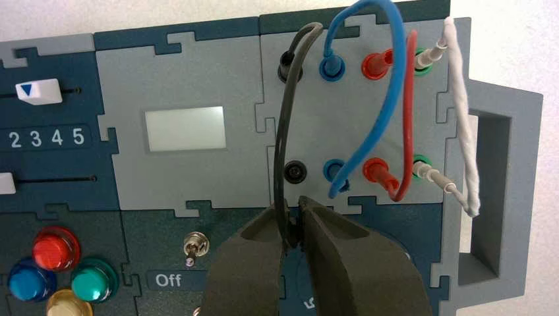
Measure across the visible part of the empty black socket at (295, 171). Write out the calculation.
Real size ≈ 1.4 cm
Endpoints: (295, 160), (295, 184)
Size in the image = 184 - 160 = 24 px
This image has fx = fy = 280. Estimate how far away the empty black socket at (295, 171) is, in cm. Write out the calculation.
Distance from the camera = focal length * real size / size in the image = 280 * 1.4 / 24 = 16.3 cm
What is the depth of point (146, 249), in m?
0.186
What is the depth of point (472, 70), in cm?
22.6
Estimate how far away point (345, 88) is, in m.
0.155
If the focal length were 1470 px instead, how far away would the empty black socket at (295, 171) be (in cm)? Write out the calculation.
Distance from the camera = focal length * real size / size in the image = 1470 * 1.4 / 24 = 85.8 cm
